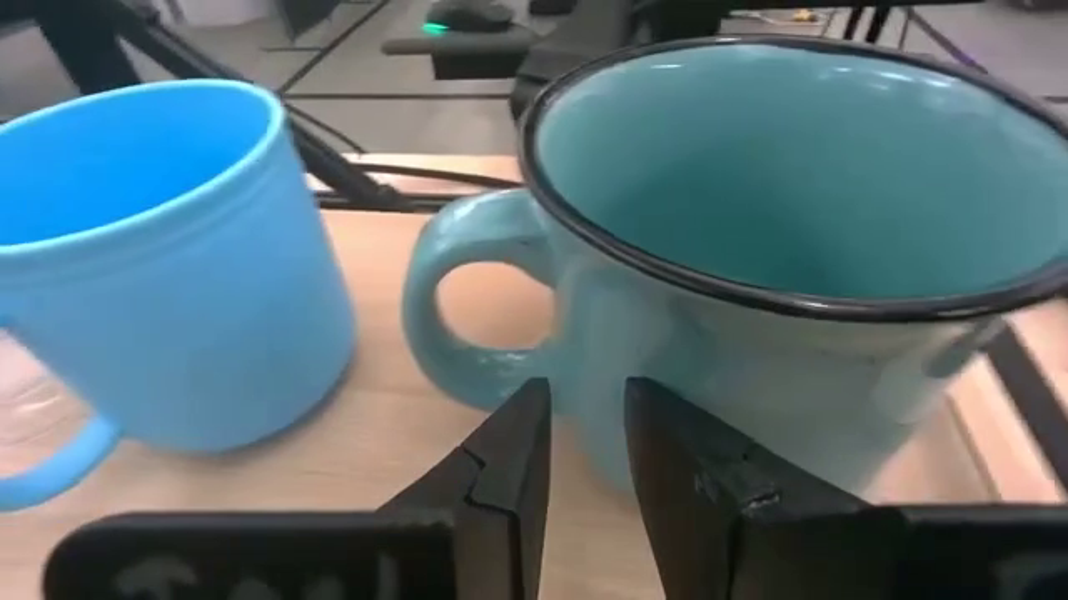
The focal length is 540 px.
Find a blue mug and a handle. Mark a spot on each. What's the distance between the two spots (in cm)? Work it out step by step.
Blue mug: pixel (176, 305), depth ~ 12.3 cm
Handle: pixel (488, 230), depth ~ 13.1 cm
Difference across the image ~ 7.3 cm
Depth difference = 13.1 - 12.3 = 0.8 cm
Distance = sqrt(difference across the image**2 + depth difference**2) = sqrt(7.3**2 + 0.8**2) = 7.3 cm
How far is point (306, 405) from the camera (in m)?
0.172
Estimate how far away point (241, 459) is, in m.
0.172
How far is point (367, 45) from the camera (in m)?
3.063
